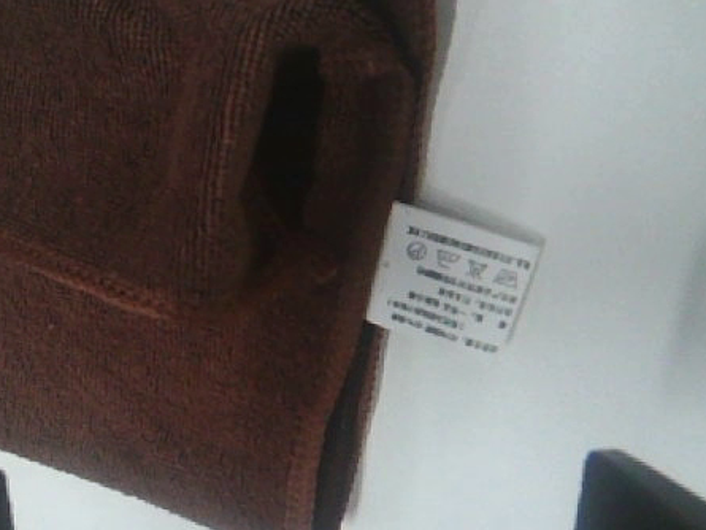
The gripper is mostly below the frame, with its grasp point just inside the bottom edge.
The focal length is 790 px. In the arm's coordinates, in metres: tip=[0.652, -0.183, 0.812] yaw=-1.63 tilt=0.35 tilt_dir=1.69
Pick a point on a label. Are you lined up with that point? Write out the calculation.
Label: at (452, 280)
Where the gripper would land: (368, 362)
Gap right in the image ≈ 0.016 m
Gap up in the image ≈ 0.020 m
Image right, in the arm's axes = (cos(yaw), sin(yaw)) = (cos(-1.63), sin(-1.63)) = (-0.059, -0.998)
Image up, in the arm's axes = (-sin(yaw), cos(yaw)) = (0.998, -0.059)
Move = gap right × image right + gap up × image up = 0.016 × (-0.059, -0.998) + 0.020 × (0.998, -0.059) = (0.019, -0.017) m
Goal = tip + move = (0.652, -0.183) + (0.019, -0.017) = (0.671, -0.200) m
Length of the move = √(0.019² + (-0.017)²) = 0.025 m
Lined up (within 0.02 m)? 0.025 ≥ 0.02, so no
